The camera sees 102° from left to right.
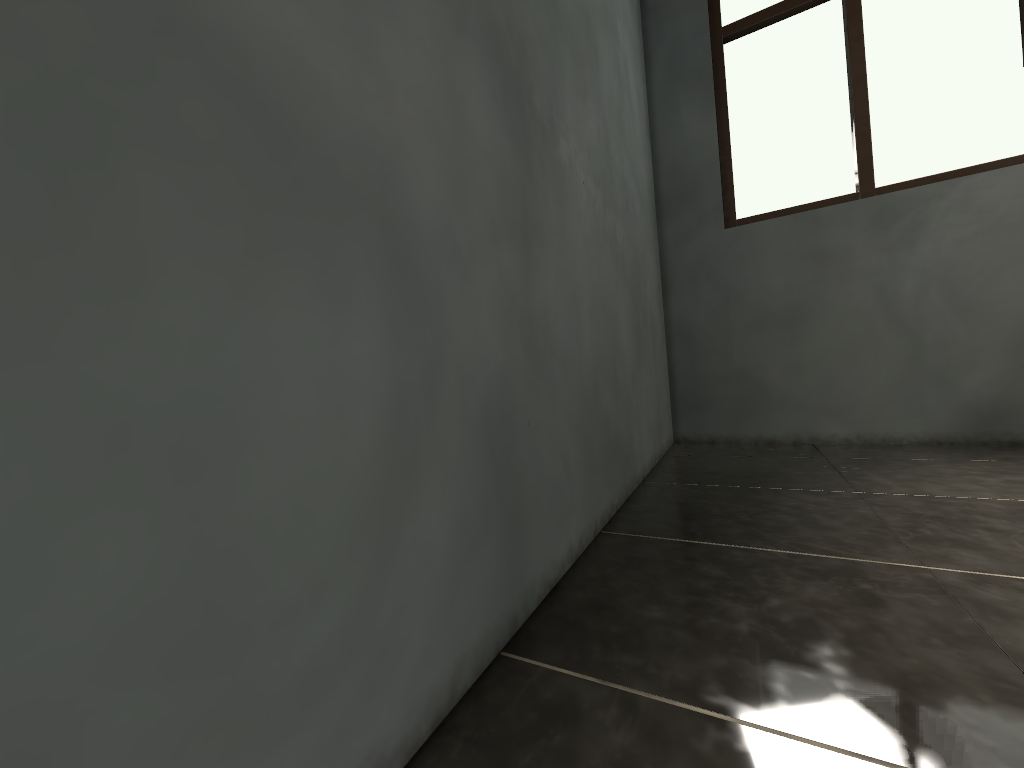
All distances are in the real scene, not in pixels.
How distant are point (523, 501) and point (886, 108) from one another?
194.9 cm

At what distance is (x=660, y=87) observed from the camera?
1.719 meters

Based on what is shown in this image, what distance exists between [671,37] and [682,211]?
28.00 inches

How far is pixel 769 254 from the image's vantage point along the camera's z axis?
61.41 inches

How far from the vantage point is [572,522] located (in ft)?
2.304

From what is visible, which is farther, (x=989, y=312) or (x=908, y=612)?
(x=989, y=312)

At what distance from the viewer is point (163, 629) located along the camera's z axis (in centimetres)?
21.1

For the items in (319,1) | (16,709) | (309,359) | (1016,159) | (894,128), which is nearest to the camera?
(16,709)

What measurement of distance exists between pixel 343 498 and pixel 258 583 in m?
0.073

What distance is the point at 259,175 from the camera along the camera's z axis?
10.61 inches

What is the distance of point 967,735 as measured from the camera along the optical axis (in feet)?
1.099

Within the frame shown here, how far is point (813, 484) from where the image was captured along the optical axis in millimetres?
1033

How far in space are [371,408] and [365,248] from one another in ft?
0.437

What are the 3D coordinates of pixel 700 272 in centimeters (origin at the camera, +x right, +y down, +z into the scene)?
(76.5, -45.3, 167.6)

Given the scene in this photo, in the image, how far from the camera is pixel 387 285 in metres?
0.363

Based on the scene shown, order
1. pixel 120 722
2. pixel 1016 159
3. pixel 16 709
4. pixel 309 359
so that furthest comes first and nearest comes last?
pixel 1016 159
pixel 309 359
pixel 120 722
pixel 16 709

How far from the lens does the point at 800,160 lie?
1.582 meters

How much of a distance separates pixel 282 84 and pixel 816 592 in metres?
0.798

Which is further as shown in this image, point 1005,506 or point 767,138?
point 767,138

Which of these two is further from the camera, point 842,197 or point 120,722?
point 842,197

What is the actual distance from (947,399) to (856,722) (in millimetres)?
1512

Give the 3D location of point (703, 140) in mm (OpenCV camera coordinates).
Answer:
(766, -974, 1650)

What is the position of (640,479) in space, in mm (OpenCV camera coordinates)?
(364, 270, 1168)
